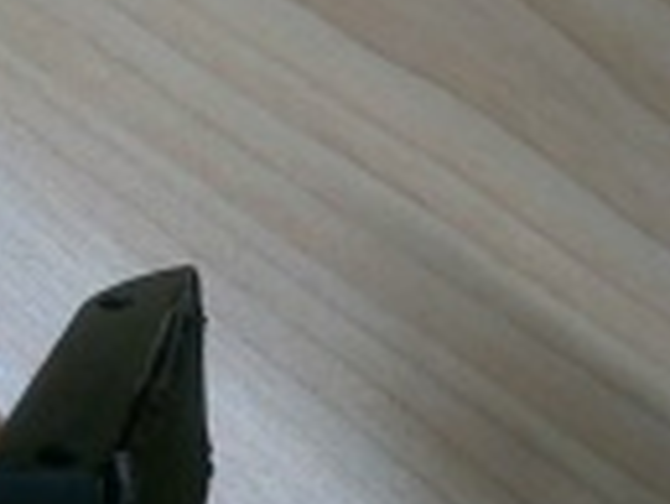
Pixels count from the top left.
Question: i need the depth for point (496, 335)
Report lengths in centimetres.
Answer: 15.2 centimetres

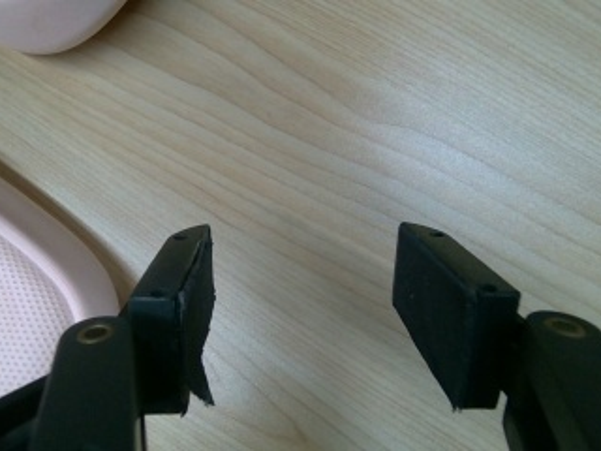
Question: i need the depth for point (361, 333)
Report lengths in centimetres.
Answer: 16.2 centimetres

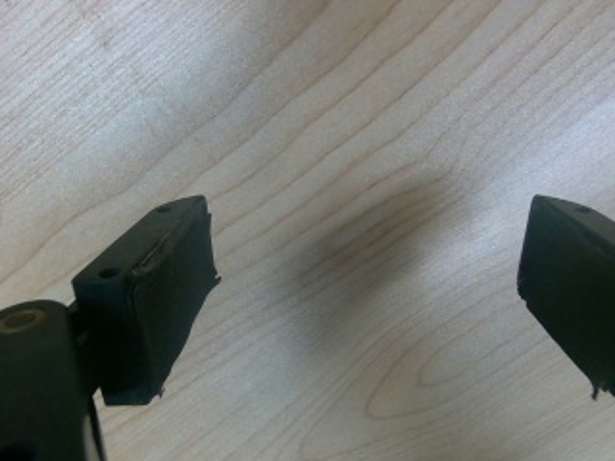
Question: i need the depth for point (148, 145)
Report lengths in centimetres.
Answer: 13.6 centimetres

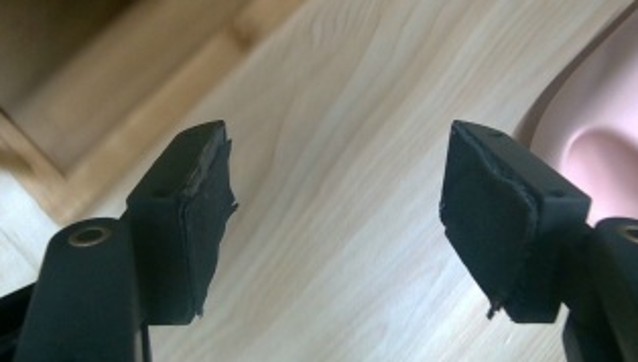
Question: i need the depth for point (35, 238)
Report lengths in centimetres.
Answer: 25.3 centimetres

